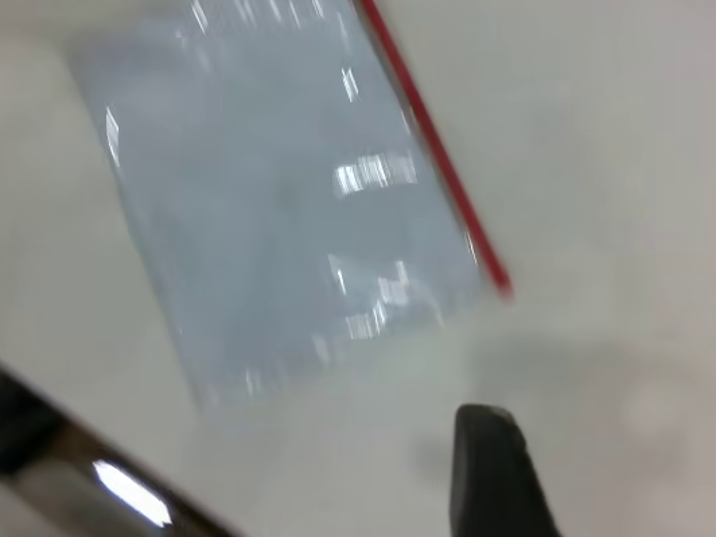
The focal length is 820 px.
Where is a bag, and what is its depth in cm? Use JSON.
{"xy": [271, 176], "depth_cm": 57.0}
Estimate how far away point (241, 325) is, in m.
0.556
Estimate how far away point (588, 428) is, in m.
0.508
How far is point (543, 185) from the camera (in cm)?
53.8
